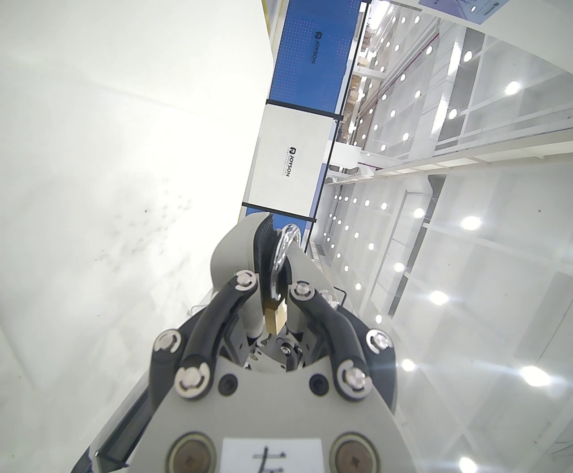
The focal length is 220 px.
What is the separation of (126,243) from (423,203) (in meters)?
10.397

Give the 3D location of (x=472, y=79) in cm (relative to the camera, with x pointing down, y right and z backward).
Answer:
(-514.3, 639.9, -640.1)

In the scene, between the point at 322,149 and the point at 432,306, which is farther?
the point at 432,306

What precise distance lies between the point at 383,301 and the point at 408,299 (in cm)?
152.7

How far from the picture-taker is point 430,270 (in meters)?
7.488

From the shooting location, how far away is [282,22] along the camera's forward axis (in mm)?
2504

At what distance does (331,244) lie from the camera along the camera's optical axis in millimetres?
13255

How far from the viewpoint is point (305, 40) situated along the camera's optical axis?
2521mm

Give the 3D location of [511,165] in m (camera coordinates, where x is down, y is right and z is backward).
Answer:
(-1.876, 6.238, -5.236)

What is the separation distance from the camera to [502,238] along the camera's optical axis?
526.7cm

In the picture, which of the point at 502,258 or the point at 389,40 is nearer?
the point at 502,258

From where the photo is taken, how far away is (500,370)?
181.36 inches

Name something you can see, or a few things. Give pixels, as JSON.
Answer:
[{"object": "silver shackle", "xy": [282, 249]}]

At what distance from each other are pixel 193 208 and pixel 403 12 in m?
14.183

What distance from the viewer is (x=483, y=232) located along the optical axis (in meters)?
5.814

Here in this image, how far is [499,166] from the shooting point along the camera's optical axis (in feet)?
18.291

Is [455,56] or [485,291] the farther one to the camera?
[455,56]

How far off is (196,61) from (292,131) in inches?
112.77
